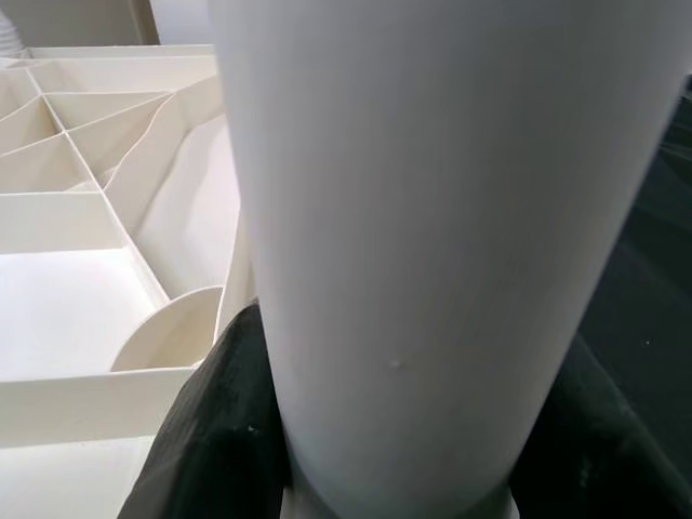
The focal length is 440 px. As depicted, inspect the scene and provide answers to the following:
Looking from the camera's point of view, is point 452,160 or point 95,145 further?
point 95,145

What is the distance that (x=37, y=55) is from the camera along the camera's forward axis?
1.251ft

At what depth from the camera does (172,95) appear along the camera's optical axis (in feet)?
1.02

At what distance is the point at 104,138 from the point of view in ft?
0.88

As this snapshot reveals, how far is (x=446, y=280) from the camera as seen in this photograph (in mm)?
50

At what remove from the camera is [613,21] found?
0.04 metres

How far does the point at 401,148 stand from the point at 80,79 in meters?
0.42

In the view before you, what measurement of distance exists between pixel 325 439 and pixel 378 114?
4.0 centimetres

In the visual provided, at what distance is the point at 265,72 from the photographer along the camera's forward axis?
0.05 metres

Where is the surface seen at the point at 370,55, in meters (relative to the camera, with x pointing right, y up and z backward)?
(0.002, 0.018, -0.040)

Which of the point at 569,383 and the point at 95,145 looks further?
the point at 95,145

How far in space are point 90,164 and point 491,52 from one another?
0.894ft

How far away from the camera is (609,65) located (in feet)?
0.13

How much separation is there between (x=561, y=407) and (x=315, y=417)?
32 millimetres

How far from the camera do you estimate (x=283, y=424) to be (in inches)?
2.37

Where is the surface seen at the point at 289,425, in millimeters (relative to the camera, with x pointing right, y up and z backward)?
(-8, -23, -59)

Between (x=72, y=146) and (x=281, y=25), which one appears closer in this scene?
(x=281, y=25)

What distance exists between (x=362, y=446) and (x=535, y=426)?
0.02m

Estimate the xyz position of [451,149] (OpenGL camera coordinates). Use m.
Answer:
(0.010, 0.010, -0.043)

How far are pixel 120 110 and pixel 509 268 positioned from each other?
1.105 ft

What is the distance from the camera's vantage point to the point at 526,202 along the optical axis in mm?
45
